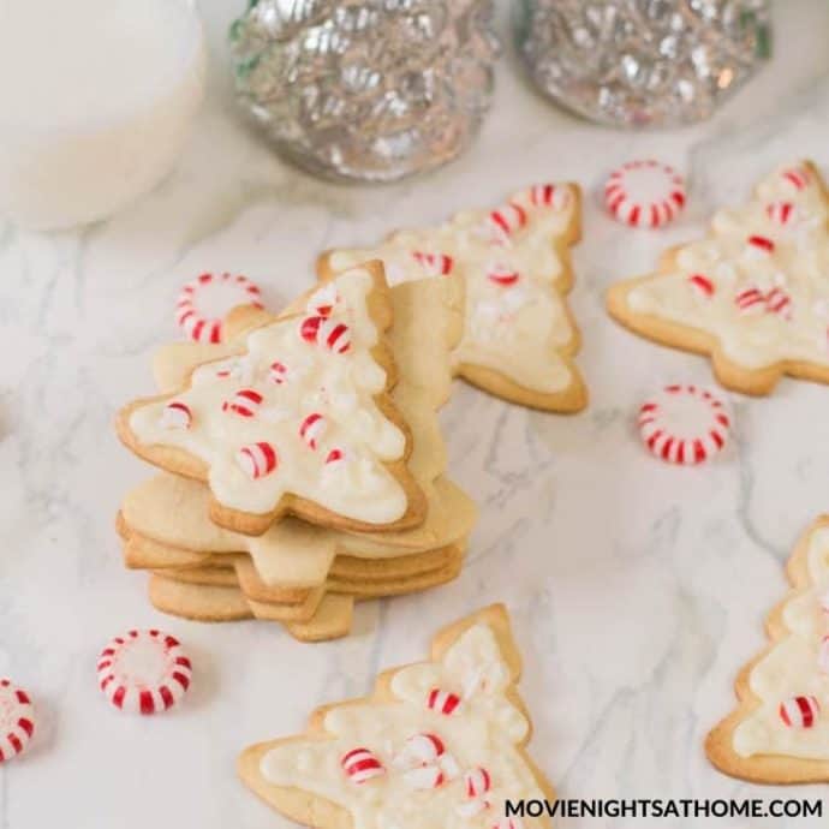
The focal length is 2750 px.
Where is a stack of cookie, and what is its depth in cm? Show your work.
Location: (302, 457)
Edges: (168, 612), (457, 280)
Size in pixels = √((457 - 168)² + (612 - 280)²) = 440 px
Actual size ≈ 11.1 cm
Depth = focal length · actual size / size in pixels = 2750 · 11.1 / 440 = 69.4 cm
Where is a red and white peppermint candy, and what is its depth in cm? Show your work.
Location: (144, 672)
Edges: (97, 672), (191, 672)
Size in pixels = 191 - 97 = 94 px
Actual size ≈ 2.3 cm
Depth = focal length · actual size / size in pixels = 2750 · 2.3 / 94 = 67.3 cm
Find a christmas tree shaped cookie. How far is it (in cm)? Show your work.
Location: (293, 419)
Edges: (159, 465), (394, 381)
Size in pixels = √((394 - 159)² + (465 - 381)²) = 250 px
Actual size ≈ 6.3 cm
Depth = focal length · actual size / size in pixels = 2750 · 6.3 / 250 = 69.3 cm
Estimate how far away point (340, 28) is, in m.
0.784
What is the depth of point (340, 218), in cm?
80.6
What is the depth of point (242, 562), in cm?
69.2
